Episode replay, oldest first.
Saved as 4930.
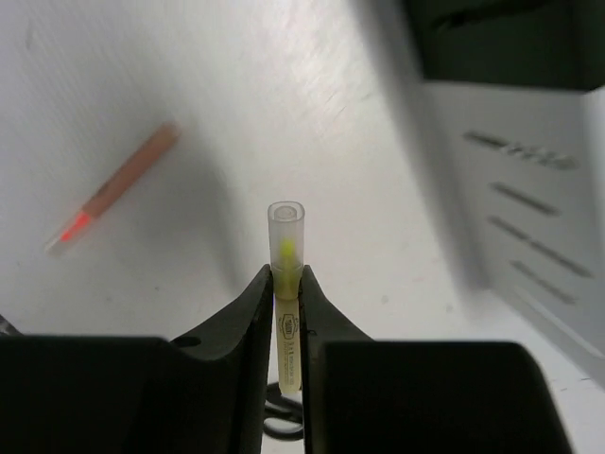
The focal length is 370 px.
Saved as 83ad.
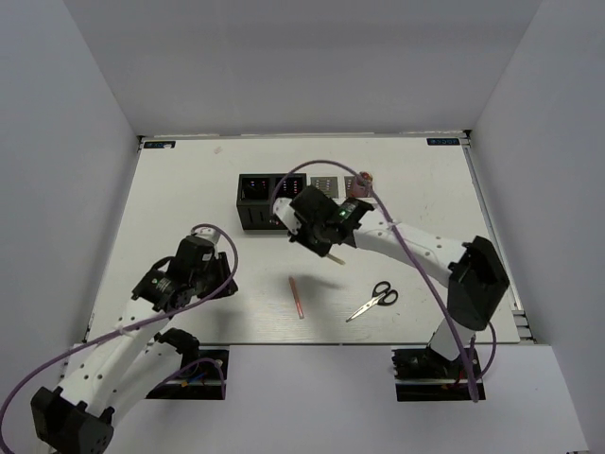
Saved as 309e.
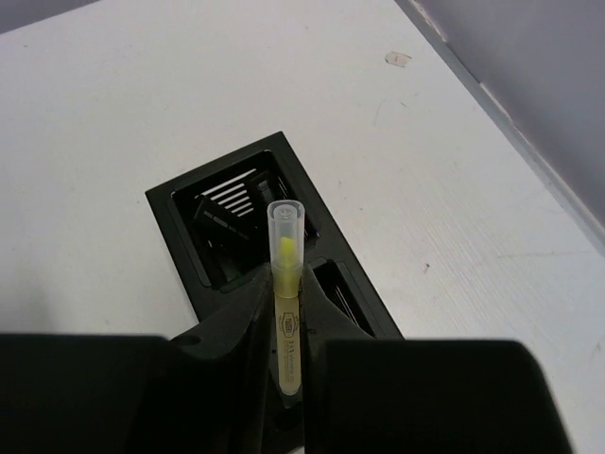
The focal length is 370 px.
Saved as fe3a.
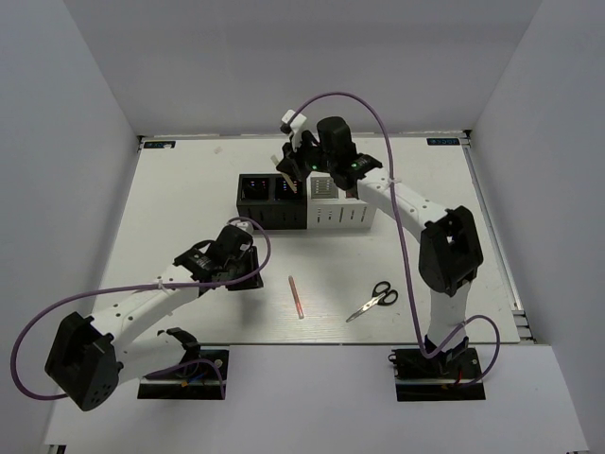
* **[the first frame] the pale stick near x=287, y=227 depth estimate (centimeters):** 13
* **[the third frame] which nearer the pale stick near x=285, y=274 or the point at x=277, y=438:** pale stick near x=285, y=274
